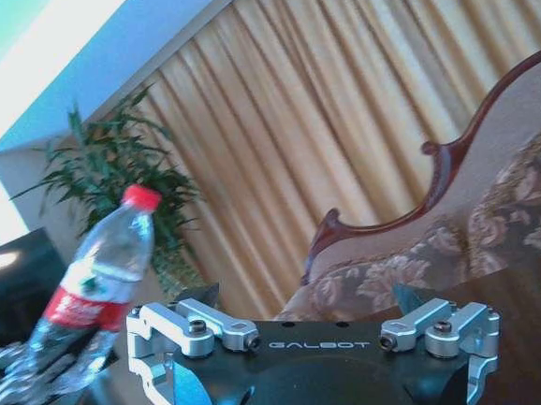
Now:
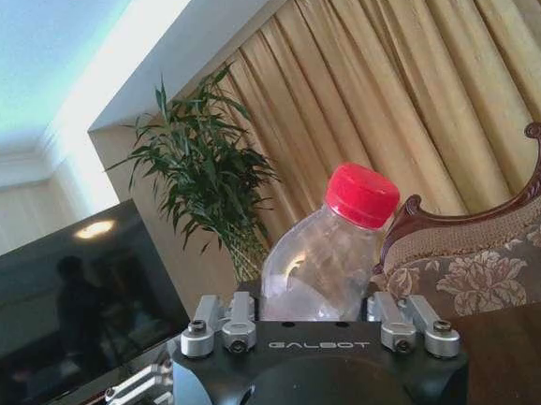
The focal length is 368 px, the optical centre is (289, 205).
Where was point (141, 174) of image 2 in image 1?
[54, 200]
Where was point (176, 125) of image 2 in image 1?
[92, 148]
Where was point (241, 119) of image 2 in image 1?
[162, 140]
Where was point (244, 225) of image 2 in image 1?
[171, 247]
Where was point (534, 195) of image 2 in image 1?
[432, 204]
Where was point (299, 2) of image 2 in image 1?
[217, 26]
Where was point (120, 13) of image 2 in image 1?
[23, 31]
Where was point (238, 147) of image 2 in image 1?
[160, 168]
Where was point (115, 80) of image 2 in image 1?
[20, 101]
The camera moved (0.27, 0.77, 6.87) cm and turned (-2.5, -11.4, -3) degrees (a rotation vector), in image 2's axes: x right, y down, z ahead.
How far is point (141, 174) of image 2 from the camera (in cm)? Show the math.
In image 1: (54, 200)
Lens distortion: small
Corrected for the turn = (54, 200) rotated by (2.5, 11.4, 3) degrees = (147, 176)
Parallax in x = 147 - 141 = 6 px, too small to triangulate
Depth by eye ≈ 282.2 cm
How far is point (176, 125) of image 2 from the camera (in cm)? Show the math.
In image 1: (92, 148)
Lens distortion: small
Corrected for the turn = (92, 148) rotated by (2.5, 11.4, 3) degrees = (180, 129)
Parallax in x = 180 - 176 = 4 px, too small to triangulate
Depth by eye ≈ 230.8 cm
